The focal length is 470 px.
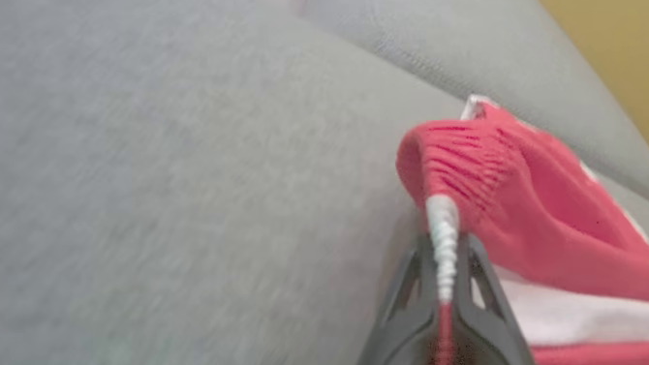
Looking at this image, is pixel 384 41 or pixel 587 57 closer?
pixel 384 41

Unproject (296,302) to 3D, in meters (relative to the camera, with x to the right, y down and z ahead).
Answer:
(-0.008, 0.037, 0.149)

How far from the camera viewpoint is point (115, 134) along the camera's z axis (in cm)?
17.2

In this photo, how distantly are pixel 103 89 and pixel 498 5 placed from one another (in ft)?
2.401

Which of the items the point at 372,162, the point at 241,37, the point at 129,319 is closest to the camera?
the point at 129,319

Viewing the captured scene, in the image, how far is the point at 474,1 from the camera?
2.299ft

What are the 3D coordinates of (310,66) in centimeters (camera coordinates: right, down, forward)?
(-0.6, -6.3, 26.9)

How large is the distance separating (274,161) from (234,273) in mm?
57

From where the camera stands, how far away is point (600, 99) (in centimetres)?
69.3

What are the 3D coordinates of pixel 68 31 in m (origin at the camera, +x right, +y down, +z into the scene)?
(-0.093, -0.056, 0.203)

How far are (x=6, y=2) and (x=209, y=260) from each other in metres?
0.130

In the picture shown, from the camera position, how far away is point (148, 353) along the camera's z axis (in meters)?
0.124

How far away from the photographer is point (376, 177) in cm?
21.1

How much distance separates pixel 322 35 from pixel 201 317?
226mm

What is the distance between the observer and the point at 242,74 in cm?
23.0

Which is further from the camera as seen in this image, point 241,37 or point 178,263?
point 241,37

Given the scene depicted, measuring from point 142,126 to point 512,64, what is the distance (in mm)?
521

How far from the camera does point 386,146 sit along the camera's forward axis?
23.6cm

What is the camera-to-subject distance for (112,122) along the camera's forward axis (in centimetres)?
17.5

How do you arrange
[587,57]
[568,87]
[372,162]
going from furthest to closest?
[587,57]
[568,87]
[372,162]

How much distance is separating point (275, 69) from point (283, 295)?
134mm

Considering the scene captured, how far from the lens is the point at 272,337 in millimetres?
138
